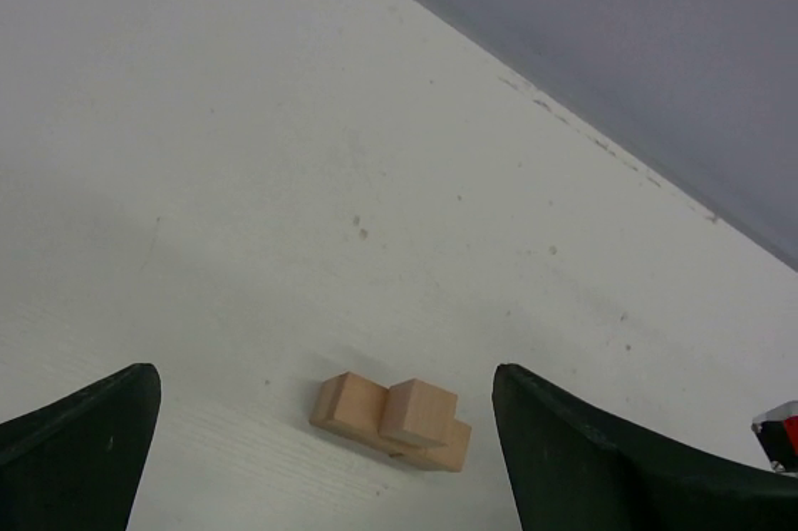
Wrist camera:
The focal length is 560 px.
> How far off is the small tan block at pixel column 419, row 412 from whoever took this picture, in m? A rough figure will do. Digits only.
0.31
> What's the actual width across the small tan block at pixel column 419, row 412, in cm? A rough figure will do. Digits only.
4
